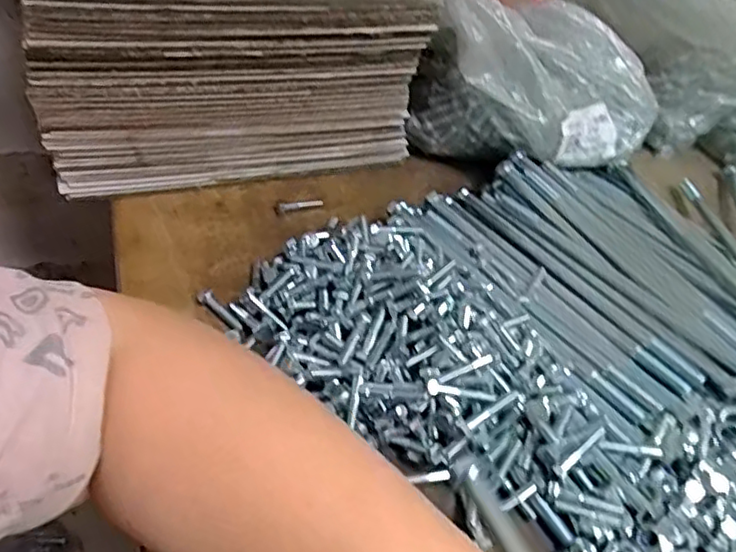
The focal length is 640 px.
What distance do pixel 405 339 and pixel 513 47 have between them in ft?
1.00

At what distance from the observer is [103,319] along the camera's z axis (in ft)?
0.77

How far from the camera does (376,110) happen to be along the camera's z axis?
63.9cm

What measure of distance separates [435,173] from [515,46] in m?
0.15

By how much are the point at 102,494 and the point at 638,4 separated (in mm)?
732

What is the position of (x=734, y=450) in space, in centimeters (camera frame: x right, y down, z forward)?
(24.2, 11.6, 44.7)

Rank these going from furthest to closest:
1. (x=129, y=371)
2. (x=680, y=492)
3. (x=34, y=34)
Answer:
(x=34, y=34), (x=680, y=492), (x=129, y=371)

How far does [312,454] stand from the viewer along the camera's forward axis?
0.723 ft

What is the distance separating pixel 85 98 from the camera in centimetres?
52.4

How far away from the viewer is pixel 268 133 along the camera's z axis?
61.2 cm

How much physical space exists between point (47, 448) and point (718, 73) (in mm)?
783

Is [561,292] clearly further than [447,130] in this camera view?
No

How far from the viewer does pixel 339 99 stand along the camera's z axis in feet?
2.01

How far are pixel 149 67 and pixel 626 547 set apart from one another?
49.5 cm

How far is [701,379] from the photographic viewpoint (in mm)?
490

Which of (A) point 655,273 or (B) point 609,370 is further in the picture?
(A) point 655,273

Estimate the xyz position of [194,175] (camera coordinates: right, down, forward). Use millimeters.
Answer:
(-166, -96, 606)

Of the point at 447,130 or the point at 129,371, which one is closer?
the point at 129,371

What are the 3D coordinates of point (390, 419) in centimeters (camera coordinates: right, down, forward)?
(1.4, 9.4, 42.7)

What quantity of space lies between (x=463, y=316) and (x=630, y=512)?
16.3cm

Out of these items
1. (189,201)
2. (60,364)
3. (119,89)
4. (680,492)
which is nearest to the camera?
(60,364)

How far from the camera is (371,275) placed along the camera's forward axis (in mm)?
493

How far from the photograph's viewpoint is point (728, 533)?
42.6 cm
